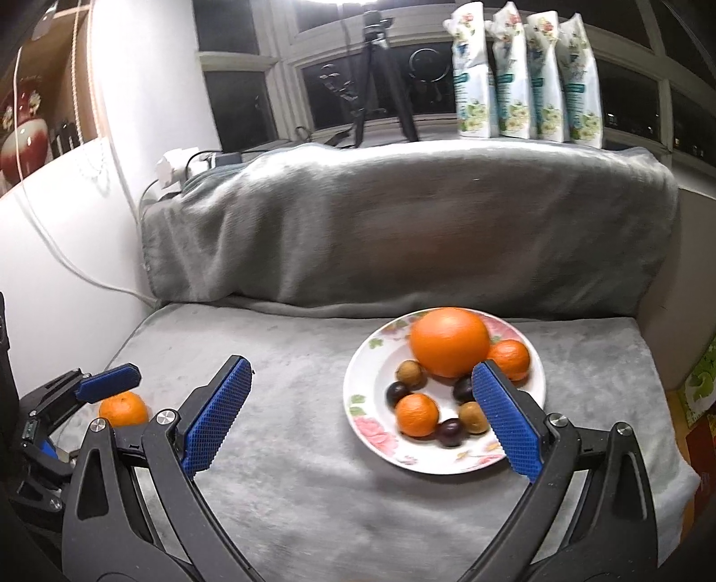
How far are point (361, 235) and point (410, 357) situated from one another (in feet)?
0.445

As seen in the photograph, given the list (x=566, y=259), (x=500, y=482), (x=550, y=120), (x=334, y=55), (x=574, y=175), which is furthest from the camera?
(x=334, y=55)

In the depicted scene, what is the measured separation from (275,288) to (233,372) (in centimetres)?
30.7

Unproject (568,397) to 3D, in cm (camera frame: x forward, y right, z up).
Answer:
(18.7, 19.6, -10.7)

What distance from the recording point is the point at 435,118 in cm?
83.3

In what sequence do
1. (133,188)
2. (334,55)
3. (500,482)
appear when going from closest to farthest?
(500,482)
(133,188)
(334,55)

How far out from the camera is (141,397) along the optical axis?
0.907 feet

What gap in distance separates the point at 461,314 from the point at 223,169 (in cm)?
34.5

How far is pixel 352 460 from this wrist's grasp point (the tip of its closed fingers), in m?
0.132

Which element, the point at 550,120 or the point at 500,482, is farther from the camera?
the point at 550,120

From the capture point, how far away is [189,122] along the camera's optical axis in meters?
0.497

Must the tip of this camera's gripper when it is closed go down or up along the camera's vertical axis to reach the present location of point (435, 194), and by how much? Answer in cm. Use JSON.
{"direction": "up", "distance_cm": 11.9}

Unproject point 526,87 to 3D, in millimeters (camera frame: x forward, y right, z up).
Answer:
(260, 235, 275)

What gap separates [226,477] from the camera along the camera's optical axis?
189 millimetres

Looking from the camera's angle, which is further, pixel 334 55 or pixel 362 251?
pixel 334 55

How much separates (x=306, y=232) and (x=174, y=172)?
0.251m

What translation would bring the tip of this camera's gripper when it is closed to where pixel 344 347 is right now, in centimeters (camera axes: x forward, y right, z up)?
(18.0, -1.9, -3.7)

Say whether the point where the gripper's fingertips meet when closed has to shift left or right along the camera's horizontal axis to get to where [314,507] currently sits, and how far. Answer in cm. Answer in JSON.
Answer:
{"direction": "left", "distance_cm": 3.7}

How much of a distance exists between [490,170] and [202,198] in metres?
0.348

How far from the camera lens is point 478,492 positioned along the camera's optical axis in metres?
0.149

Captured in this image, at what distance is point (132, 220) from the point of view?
40.8 cm

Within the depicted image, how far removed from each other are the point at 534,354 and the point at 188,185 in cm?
46.7

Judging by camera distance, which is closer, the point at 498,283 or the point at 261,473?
the point at 261,473

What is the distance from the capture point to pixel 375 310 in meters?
0.347

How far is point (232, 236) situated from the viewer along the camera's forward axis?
1.079 feet

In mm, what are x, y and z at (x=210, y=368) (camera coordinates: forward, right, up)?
(314, -196, -113)

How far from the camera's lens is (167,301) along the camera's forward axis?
0.458m
